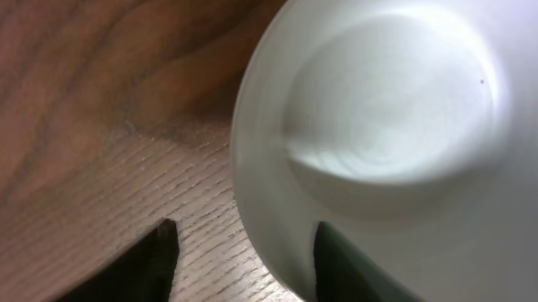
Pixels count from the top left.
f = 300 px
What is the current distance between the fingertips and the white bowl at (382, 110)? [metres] About 0.07 metres.
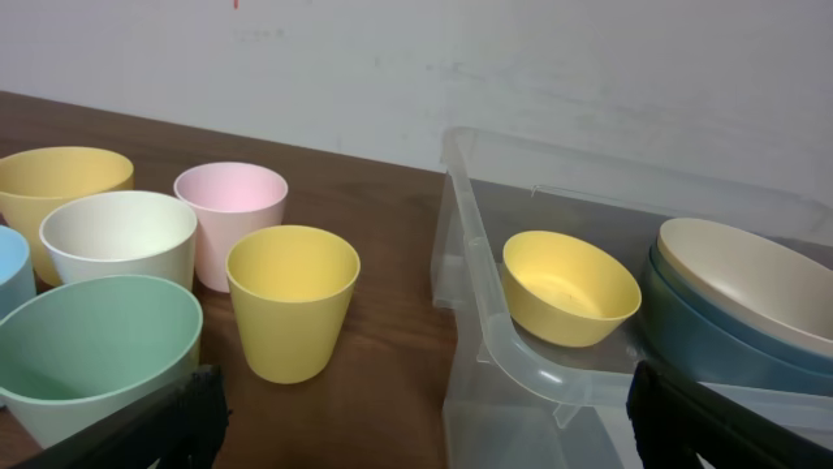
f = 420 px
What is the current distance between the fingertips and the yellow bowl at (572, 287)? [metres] About 0.35 metres.
